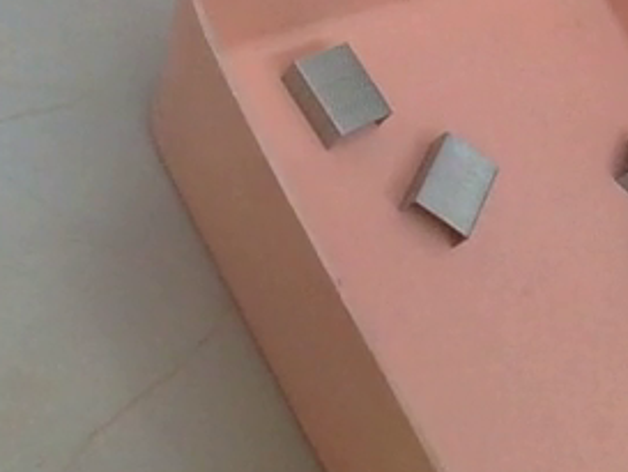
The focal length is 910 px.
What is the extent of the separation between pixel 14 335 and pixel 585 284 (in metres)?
0.10

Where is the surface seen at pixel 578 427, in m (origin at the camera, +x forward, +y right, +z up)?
(0.164, 0.049, -0.036)

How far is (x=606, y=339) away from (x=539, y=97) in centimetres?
5.3

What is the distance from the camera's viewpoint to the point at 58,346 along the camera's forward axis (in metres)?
0.14

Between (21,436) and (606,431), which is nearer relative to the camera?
(21,436)

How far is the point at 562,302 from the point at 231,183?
79 mm

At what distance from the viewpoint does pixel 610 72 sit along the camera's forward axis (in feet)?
0.66

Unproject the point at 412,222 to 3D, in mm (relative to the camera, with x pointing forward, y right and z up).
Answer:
(165, 18, 3)

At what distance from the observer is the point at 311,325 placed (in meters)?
0.12

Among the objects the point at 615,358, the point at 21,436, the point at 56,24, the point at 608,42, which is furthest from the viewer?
the point at 608,42

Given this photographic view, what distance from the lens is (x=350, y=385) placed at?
11.6cm

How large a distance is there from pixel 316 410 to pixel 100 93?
0.06 meters

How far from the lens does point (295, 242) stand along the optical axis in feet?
0.37

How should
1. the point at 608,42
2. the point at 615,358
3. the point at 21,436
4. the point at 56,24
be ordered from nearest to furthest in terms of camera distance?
the point at 21,436 → the point at 56,24 → the point at 615,358 → the point at 608,42

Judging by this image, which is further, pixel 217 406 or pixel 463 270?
pixel 463 270

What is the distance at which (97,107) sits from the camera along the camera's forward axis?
0.15 m

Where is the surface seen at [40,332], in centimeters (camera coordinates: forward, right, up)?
(13.6, -3.8, -1.4)

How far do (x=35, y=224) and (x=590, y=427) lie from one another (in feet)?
0.34

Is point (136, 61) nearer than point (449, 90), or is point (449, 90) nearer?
point (136, 61)

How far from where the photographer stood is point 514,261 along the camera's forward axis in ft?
0.56

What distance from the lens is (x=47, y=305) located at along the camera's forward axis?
13.8 centimetres

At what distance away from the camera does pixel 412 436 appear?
105mm
